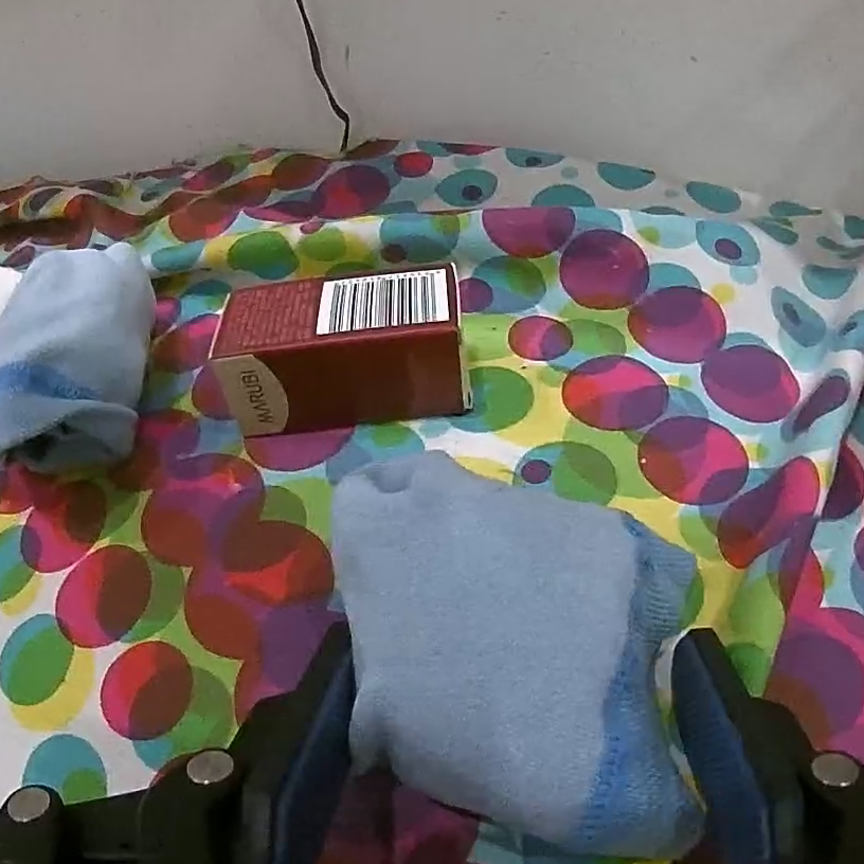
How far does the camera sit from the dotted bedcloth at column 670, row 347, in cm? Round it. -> The camera is 18 centimetres from the dotted bedcloth at column 670, row 347.
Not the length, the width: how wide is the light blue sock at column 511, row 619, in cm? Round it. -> Just about 5 centimetres.
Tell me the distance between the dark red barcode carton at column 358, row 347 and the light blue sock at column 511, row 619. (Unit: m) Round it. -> About 0.08 metres, straight-line.
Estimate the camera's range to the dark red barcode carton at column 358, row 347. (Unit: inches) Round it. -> Approximately 6 inches.
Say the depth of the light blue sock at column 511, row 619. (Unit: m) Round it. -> I'd estimate 0.10 metres.
